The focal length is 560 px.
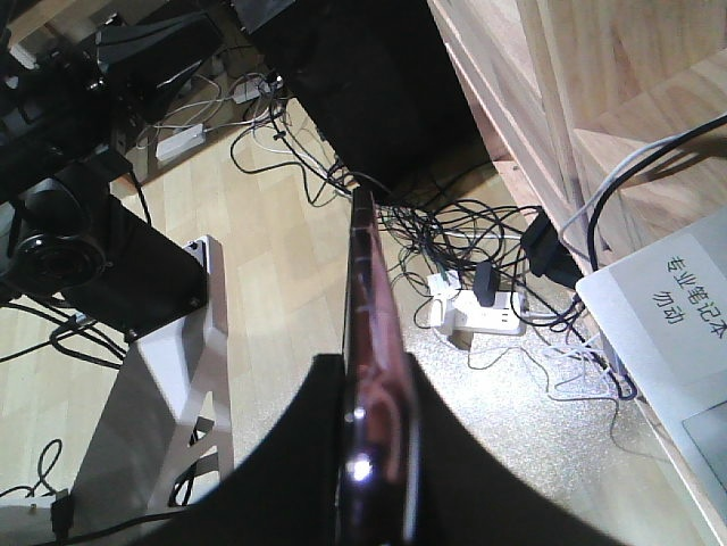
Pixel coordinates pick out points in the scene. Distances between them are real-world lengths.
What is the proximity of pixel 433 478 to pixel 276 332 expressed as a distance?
1496 millimetres

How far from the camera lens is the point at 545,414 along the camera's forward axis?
1067 mm

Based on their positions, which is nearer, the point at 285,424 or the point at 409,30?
the point at 285,424

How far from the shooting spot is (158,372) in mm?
529

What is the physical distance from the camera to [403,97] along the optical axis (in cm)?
133.7

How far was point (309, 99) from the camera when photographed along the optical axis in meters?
1.253

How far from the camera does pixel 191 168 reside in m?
2.228

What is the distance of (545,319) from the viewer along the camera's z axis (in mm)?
1159

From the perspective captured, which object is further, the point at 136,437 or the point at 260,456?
the point at 136,437

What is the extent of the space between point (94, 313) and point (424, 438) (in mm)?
515

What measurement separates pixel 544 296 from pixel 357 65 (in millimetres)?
643

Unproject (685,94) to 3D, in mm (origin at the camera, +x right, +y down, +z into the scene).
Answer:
(213, -110, 375)

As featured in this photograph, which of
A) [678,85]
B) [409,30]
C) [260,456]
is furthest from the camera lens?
[409,30]

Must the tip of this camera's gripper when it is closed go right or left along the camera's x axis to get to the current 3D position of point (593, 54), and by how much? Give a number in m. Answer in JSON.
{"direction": "right", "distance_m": 0.149}

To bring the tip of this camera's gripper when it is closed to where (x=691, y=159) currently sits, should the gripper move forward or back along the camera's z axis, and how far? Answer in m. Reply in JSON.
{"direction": "forward", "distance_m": 0.236}

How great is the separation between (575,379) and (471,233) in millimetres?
448

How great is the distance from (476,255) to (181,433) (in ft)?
3.151

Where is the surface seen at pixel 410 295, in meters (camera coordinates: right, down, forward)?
(0.113, 0.088, 1.372)

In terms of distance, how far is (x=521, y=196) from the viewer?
1.259 m

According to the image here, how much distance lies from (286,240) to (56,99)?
4.500 feet

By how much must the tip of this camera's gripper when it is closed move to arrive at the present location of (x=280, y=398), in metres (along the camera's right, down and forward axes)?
(-0.216, 0.325, 1.308)

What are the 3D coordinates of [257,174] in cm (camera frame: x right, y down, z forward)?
(-38.4, -30.3, 200.0)

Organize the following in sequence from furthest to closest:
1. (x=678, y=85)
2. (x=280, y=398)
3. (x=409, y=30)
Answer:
(x=280, y=398) → (x=409, y=30) → (x=678, y=85)

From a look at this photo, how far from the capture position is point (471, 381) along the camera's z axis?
3.778ft

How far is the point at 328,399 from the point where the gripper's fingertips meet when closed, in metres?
0.026

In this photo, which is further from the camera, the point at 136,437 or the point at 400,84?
the point at 400,84

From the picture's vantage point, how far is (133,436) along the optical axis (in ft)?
1.652
